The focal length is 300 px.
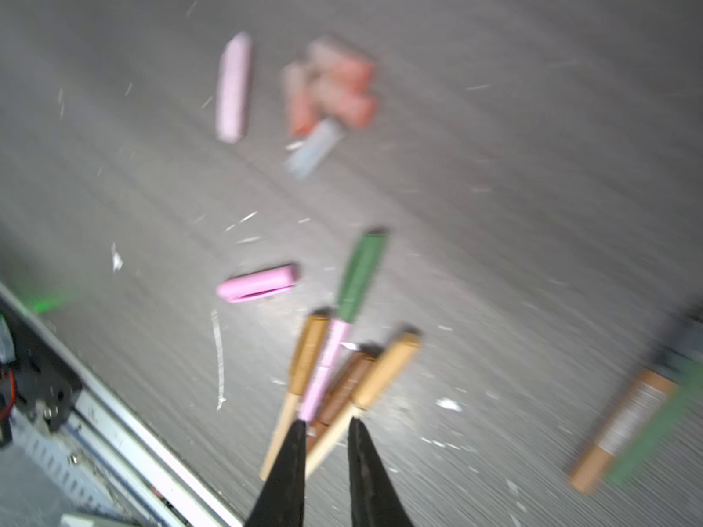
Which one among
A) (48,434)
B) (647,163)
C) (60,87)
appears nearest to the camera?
(647,163)

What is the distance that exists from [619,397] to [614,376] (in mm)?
13

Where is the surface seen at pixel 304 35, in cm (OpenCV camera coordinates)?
(-3.1, -13.7, 19.0)

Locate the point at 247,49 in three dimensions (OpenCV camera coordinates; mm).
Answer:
(-69, -132, 191)

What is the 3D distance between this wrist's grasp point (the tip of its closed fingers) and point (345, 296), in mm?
107

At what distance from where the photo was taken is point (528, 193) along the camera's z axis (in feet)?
0.59

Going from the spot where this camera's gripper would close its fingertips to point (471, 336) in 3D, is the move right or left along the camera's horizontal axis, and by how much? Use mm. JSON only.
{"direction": "right", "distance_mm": 85}

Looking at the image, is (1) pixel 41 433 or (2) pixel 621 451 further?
(1) pixel 41 433

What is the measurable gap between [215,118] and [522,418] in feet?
0.93

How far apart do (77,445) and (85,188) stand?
9.02 inches

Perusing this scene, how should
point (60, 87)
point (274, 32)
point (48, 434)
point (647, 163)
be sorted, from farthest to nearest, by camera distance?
point (48, 434)
point (60, 87)
point (274, 32)
point (647, 163)

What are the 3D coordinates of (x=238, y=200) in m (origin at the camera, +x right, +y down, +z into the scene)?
(-0.084, -0.043, 0.212)

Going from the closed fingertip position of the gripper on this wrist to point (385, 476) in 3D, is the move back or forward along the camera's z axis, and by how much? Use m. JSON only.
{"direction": "back", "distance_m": 0.024}

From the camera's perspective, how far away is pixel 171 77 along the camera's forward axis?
20.9 cm

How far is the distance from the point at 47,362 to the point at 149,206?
0.18m

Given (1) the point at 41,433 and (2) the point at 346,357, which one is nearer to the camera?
(2) the point at 346,357

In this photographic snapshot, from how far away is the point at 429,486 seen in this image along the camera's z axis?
214 mm

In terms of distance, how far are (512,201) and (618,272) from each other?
0.07m

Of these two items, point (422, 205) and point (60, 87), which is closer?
point (422, 205)

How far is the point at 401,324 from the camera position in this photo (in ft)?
0.67

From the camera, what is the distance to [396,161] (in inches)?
7.51

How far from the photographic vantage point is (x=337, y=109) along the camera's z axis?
179mm

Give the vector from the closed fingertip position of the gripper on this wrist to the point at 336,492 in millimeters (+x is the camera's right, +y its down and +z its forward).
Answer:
(-4, 115, 134)

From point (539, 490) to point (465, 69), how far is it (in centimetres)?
25.3

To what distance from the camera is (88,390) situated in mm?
259

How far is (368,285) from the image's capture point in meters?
0.20

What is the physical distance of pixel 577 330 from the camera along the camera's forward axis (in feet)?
0.61
